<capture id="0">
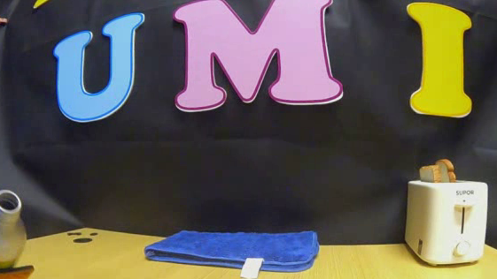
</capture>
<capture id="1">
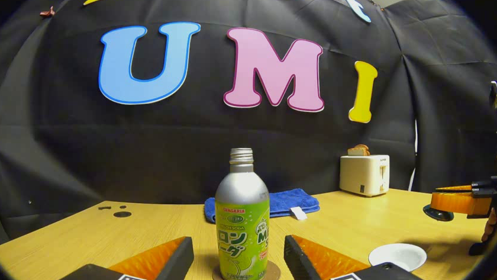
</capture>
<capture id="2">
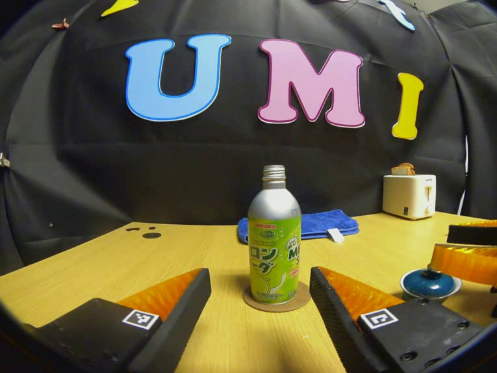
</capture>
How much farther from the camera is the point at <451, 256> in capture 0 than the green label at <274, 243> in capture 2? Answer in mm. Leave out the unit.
156
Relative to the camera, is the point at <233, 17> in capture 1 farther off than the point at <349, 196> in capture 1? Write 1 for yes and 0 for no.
0
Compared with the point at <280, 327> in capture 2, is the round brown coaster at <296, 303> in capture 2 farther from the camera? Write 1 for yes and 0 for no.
1
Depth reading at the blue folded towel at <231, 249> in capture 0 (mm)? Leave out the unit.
557
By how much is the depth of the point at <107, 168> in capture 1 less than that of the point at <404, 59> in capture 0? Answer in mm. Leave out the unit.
114
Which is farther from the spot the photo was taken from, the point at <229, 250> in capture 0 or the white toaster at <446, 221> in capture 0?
point at <229, 250> in capture 0
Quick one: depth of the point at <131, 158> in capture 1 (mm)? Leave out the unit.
444
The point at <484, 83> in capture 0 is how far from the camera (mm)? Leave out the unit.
478
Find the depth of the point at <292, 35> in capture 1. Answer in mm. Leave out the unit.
524
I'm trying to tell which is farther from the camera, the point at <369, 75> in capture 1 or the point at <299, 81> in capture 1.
point at <369, 75> in capture 1
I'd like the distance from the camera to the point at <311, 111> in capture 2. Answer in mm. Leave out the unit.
500
